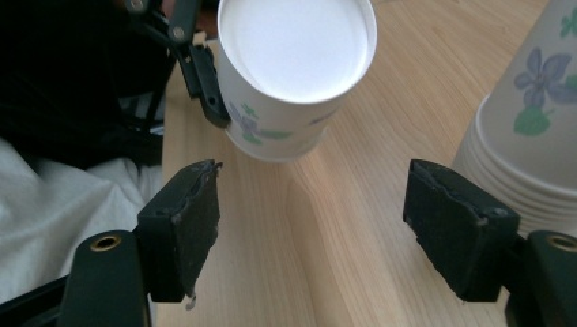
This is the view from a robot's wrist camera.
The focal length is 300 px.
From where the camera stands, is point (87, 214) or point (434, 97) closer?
point (87, 214)
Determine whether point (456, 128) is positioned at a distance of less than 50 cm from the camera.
yes
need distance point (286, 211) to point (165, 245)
19.0 cm
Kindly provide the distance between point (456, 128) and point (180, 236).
27.6 cm
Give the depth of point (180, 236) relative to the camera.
6.7 cm
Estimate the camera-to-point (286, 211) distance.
25.2 cm
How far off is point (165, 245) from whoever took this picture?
6.5 cm
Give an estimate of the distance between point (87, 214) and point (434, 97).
34.1 cm
